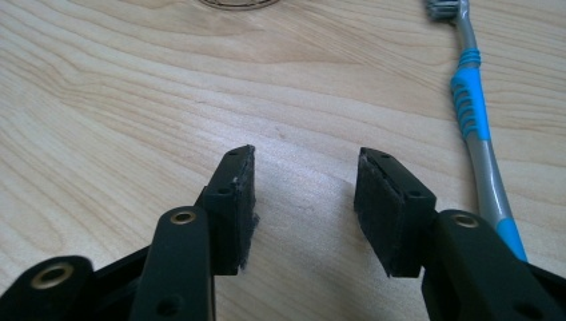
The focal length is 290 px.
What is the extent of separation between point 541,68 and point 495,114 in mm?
40

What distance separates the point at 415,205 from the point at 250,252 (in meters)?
0.059

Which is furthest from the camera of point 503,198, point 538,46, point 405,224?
point 538,46

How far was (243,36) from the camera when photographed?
152 mm

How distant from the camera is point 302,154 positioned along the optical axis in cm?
12.0

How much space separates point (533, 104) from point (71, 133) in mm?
206

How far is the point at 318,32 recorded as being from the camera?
15.3 centimetres

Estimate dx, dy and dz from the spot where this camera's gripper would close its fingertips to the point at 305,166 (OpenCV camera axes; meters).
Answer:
(0.000, -0.004, 0.005)

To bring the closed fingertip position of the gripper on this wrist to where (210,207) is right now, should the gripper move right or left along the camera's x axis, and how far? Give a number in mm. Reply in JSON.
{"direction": "left", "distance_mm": 26}

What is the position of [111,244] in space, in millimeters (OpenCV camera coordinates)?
(-62, 30, 104)

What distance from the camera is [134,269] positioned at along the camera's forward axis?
0.210 feet

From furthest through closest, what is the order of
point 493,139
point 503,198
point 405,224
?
point 493,139 > point 503,198 > point 405,224

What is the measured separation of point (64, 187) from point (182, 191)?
0.048 m

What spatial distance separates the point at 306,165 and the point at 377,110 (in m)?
0.042

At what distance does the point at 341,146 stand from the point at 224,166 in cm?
5.7

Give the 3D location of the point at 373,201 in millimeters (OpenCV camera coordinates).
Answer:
(26, 12, 83)

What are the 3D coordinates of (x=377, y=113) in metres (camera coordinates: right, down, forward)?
(0.042, -0.021, 0.129)

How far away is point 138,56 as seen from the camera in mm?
147

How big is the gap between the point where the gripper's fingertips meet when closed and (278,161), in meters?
0.014

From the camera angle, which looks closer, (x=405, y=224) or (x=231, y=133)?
(x=405, y=224)

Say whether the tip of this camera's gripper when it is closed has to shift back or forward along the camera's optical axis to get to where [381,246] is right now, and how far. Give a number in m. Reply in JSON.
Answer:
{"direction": "back", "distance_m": 0.034}

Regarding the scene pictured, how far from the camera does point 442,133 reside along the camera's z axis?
12.3 cm

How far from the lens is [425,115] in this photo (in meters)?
0.127

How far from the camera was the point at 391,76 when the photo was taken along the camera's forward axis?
138 mm

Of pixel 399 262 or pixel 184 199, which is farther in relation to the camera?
pixel 184 199

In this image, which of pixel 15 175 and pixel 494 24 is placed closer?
pixel 15 175

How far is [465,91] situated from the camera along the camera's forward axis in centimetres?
12.1
